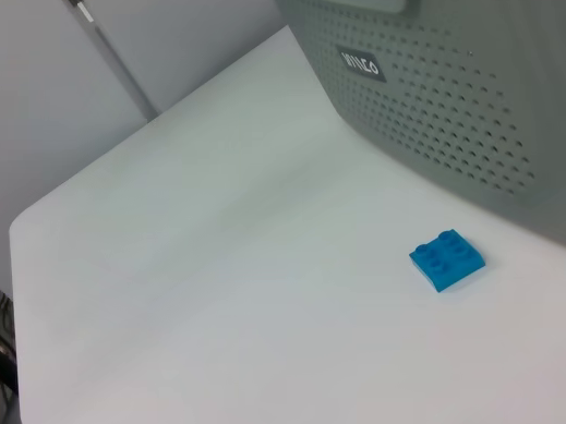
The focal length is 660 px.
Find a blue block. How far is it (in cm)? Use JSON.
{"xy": [446, 258], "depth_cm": 38.5}
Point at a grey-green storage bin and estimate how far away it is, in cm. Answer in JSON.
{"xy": [429, 26], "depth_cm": 30.8}
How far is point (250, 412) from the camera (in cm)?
38.7
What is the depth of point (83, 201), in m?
0.743
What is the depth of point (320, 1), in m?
0.408
